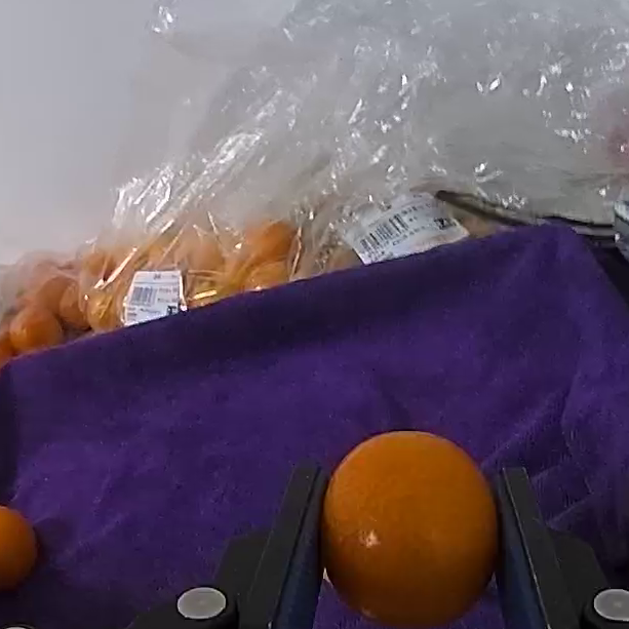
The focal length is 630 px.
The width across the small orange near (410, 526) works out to 1.2 in.
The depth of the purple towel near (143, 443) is 11.1 in.
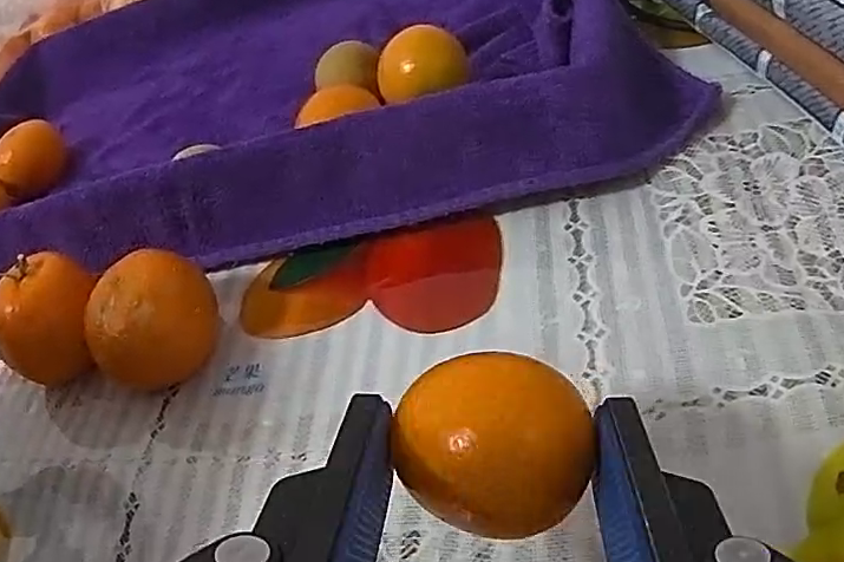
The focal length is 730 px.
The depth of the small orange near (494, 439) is 4.1 in.
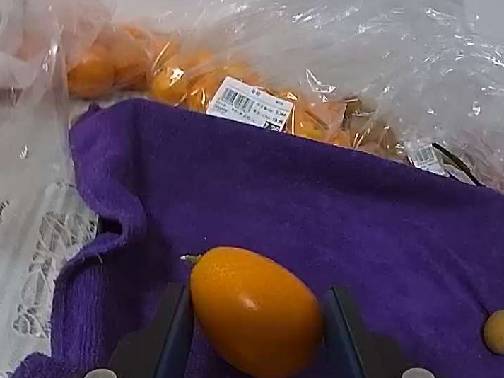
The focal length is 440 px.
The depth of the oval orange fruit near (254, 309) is 4.4 in.
